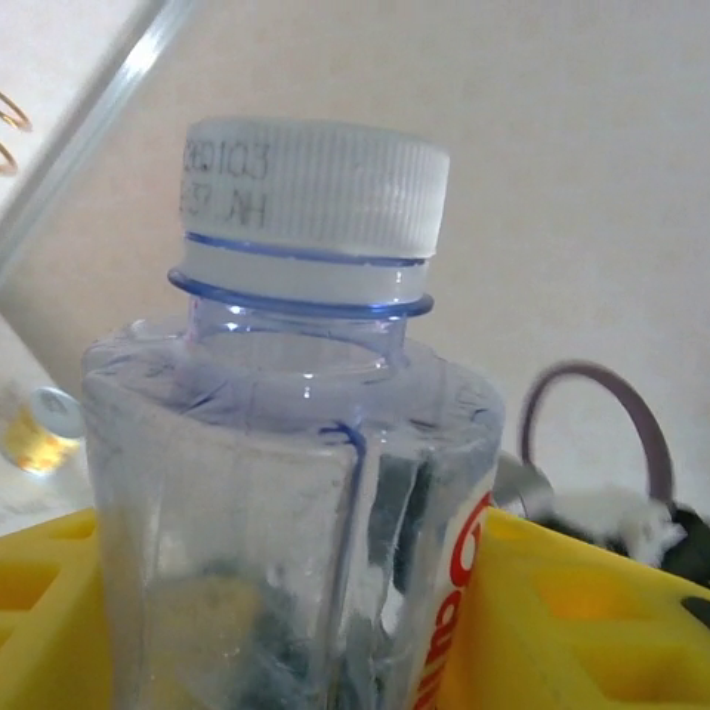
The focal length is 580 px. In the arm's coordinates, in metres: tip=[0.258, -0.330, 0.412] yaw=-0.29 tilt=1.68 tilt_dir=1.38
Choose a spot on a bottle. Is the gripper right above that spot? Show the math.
Bottle: at (296, 445)
Going straight down, the gripper lands at: (284, 532)
Offset right in the picture ~ -0.019 m (as if seen from straight overhead; perspective puts the point's pixel right of the landing spot)
Offset up in the picture ~ -0.026 m (as if seen from straight overhead; perspective puts the point's pixel above the landing spot)
Picture right, in the arm's axes = (cos(yaw), sin(yaw)) = (cos(-0.29), sin(-0.29)) = (0.958, -0.286)
Picture up, in the arm's axes = (-sin(yaw), cos(yaw)) = (0.286, 0.958)
Move = offset right * picture right + offset up * picture up = -0.019 * (0.958, -0.286) + (-0.026) * (0.286, 0.958) = (-0.026, -0.019) m
Goal = tip + move = (0.258, -0.330) + (-0.026, -0.019) = (0.232, -0.349) m
Distance to move = sqrt((-0.026)**2 + (-0.019)**2) = 0.032 m
Lined up (within 0.02 m)? 0.032 >= 0.02, so no
